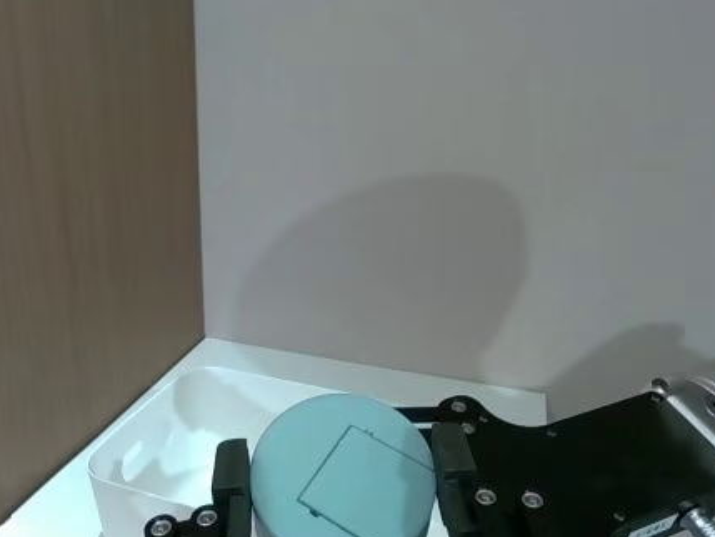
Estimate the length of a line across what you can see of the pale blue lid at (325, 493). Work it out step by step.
Physical size ~ 4.7 cm
Edge pixels: (252, 493), (434, 493)
Size in pixels = 434 - 252 = 182 px
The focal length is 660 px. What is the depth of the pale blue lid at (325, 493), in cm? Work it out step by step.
Distance = focal length * physical size / size in pixels = 660 * 4.7 / 182 = 17.0 cm
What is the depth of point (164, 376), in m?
0.890
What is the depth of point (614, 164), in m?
0.739
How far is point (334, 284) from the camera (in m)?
0.896
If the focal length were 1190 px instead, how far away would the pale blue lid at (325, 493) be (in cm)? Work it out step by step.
Distance = focal length * physical size / size in pixels = 1190 * 4.7 / 182 = 30.7 cm
